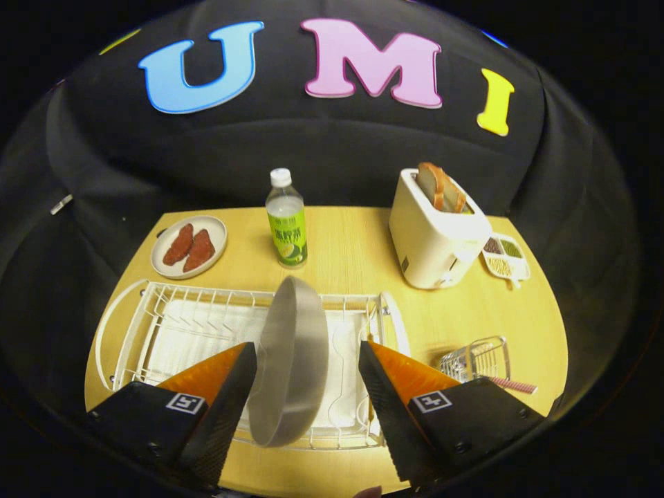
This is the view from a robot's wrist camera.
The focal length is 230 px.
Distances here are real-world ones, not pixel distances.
distance the spot at (465, 180) to the spot at (351, 331) ... 0.65 m
the spot at (465, 180) distance from lens ... 0.62 m
the spot at (329, 380) → the spot at (339, 272) length ... 0.22 m
range to the spot at (351, 331) ... 0.32 m
measured depth of the spot at (397, 143) ... 0.51 m
